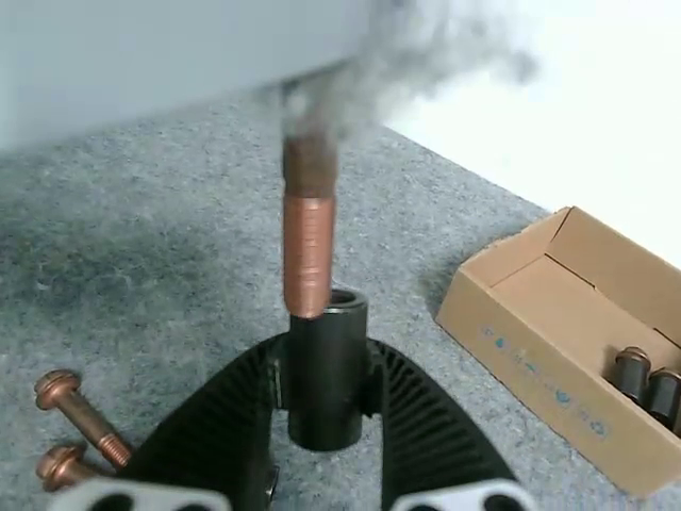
[request] Looking at this photo, would you say the surface at (599,313) is nearer to the camera than the dark sleeve at (327,367)? Return a boolean.
[reply] False
[request] Compare the depth of the surface at (226,362) and the surface at (61,413). Which is farther?
[reply] surface at (226,362)
[request] What's the distance from my viewpoint to the surface at (662,392) (centimeters)? No need to be exact.
[reply] 29
[request] Kindly provide the distance between the dark sleeve at (327,367) and the surface at (61,413). [centimeters] No need to be exact.
[reply] 19
[request] If I'm looking through this camera, how far away is the surface at (371,365) (centimeters)? No need to be exact.
[reply] 12
[request] For the surface at (398,150) and the surface at (179,208), whose distance to the camera is larger?
[reply] surface at (398,150)
